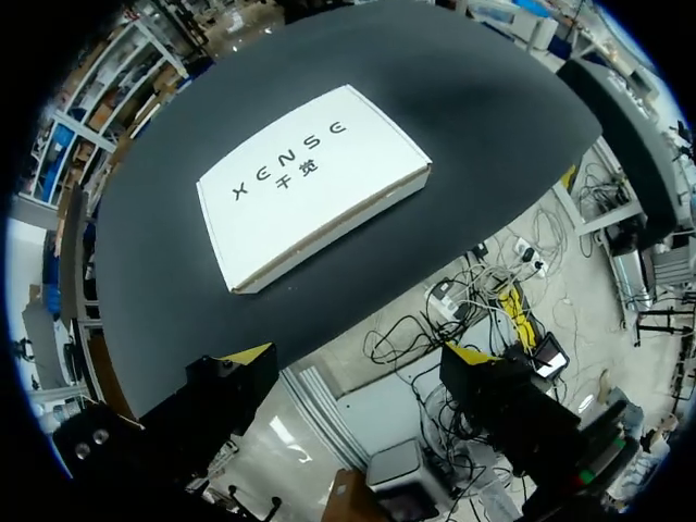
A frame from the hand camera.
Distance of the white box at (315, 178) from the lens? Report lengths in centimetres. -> ~17.6 centimetres.
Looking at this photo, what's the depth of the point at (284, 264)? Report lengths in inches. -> ~7.3 inches.
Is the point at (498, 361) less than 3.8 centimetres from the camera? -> No.
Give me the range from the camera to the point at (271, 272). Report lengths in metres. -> ~0.181 metres.
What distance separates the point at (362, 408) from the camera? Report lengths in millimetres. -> ~812 millimetres.
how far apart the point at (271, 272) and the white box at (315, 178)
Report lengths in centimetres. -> ~8.5 centimetres.
